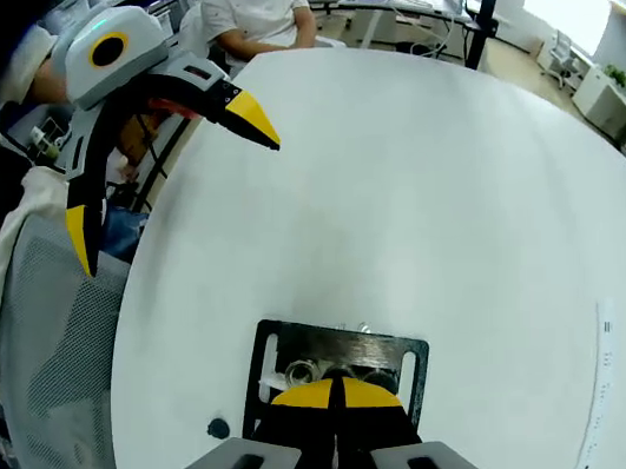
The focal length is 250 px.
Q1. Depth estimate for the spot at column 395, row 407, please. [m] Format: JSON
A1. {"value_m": 0.072}

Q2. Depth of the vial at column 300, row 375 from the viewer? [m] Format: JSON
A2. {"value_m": 0.134}

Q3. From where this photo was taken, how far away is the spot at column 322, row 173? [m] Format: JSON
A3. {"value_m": 0.255}

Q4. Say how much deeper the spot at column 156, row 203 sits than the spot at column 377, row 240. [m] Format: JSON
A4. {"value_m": 0.060}

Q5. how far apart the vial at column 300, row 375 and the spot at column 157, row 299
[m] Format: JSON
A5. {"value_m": 0.176}

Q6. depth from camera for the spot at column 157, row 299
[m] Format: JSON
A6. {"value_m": 0.216}

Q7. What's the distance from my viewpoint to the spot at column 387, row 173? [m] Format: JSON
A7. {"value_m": 0.246}

